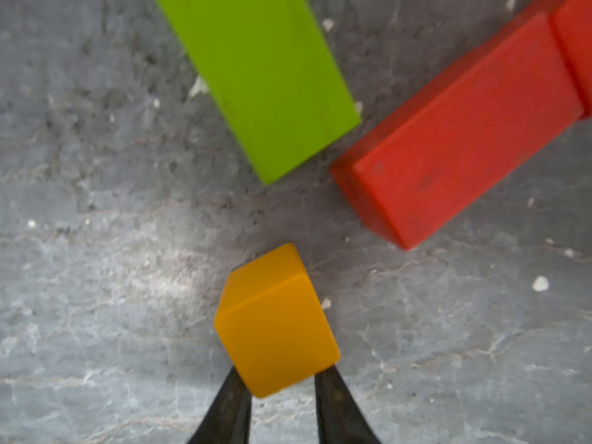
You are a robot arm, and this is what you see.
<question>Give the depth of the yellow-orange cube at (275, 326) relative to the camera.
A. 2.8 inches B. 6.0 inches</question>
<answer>A</answer>
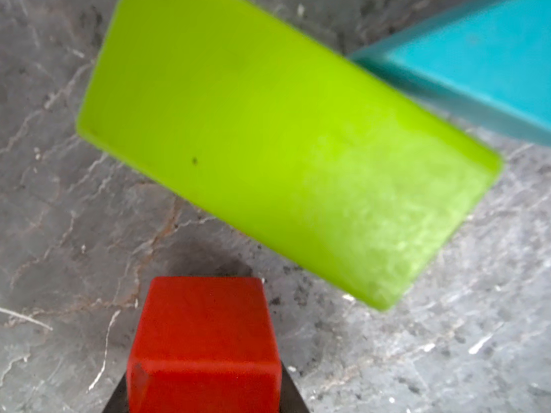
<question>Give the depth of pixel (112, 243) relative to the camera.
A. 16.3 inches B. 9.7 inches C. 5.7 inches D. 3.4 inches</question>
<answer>D</answer>
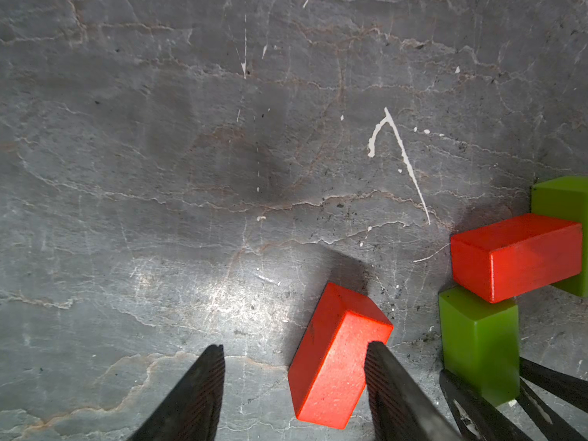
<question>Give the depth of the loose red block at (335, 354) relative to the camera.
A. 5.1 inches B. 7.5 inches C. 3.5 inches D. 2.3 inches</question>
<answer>A</answer>
